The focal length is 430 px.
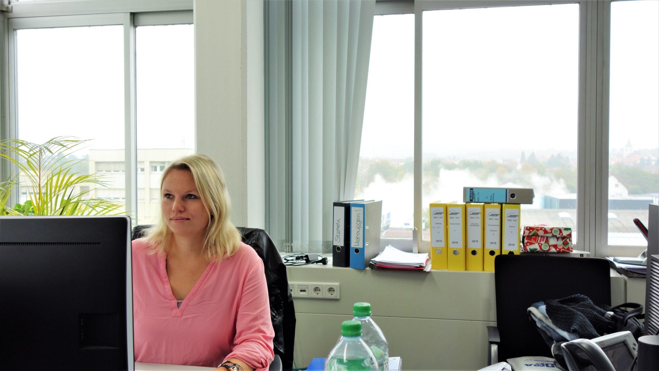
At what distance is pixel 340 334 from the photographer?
2072 mm

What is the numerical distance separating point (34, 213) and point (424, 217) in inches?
80.4

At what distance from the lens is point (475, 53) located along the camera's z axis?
2.32 metres

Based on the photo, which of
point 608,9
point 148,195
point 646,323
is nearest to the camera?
point 646,323

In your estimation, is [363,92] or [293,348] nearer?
[293,348]

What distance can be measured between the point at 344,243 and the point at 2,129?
2.33 meters

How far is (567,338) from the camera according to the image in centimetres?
152

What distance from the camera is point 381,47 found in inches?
94.4

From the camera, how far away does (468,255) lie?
2012mm

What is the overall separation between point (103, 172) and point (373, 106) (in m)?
1.69

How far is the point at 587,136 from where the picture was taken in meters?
2.22

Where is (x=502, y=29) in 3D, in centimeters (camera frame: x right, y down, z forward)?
(94, -84, 230)

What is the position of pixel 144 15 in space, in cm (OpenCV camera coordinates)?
(-112, -103, 258)

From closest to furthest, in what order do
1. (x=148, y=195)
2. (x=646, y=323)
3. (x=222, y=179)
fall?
(x=646, y=323) → (x=222, y=179) → (x=148, y=195)

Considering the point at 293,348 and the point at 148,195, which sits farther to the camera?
the point at 148,195

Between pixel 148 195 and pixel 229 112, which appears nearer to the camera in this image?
pixel 229 112

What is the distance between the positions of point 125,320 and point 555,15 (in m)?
2.45

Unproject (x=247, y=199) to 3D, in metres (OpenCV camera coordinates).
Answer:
(-0.40, 0.07, 2.08)

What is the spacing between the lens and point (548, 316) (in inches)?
63.9

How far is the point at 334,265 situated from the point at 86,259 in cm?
150

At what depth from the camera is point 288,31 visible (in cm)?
232

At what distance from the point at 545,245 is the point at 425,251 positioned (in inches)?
24.3

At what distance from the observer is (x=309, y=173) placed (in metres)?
2.31
